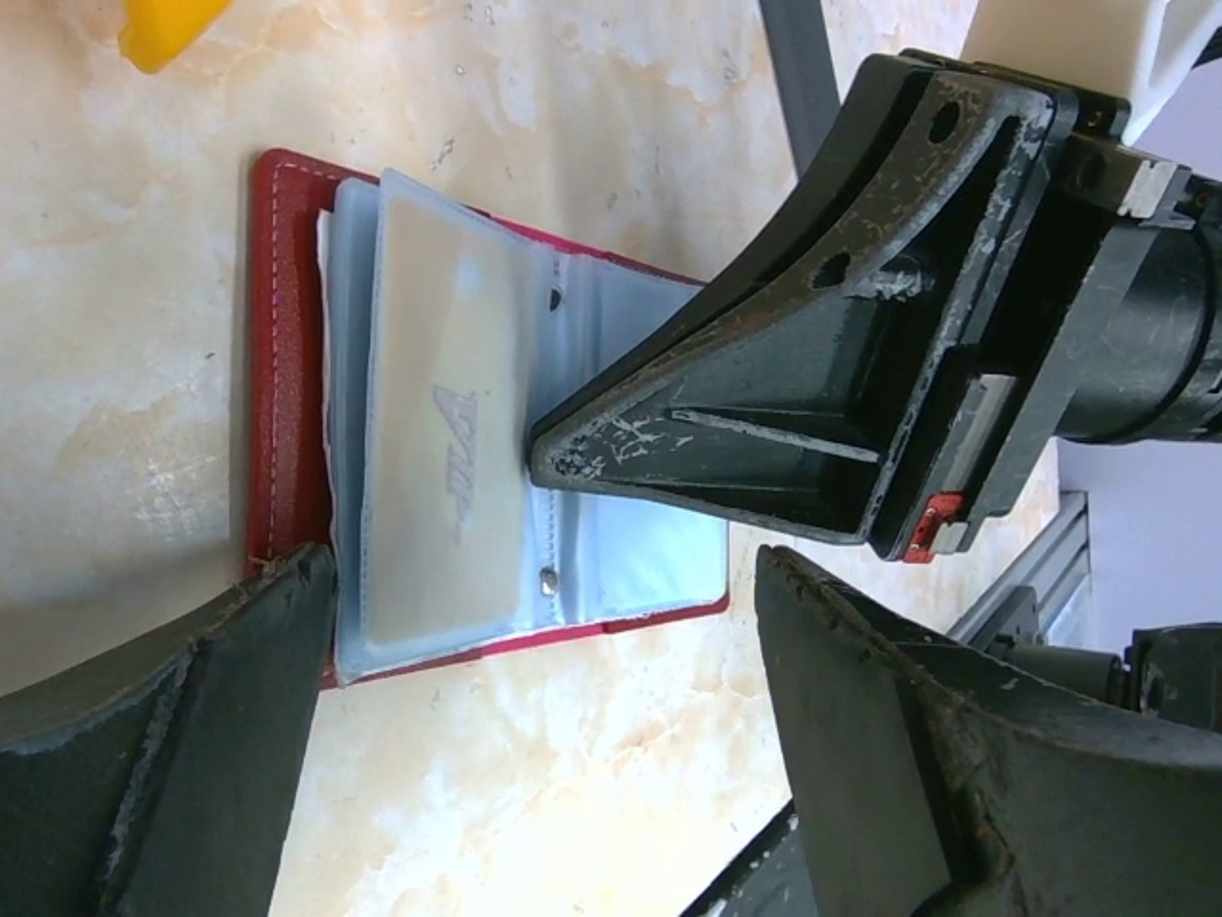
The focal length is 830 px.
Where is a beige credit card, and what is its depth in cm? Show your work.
Location: (459, 268)
Opposite edges: (437, 634), (464, 211)
Size in the image = sqrt((464 - 437)^2 + (634 - 211)^2) = 424 px
Actual size ≈ 9.0 cm
Distance = focal length * actual size / size in the image = 830 * 9.0 / 424 = 17.6 cm
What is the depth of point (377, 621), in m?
0.162
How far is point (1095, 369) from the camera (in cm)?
17.4
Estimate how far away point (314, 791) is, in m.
0.164
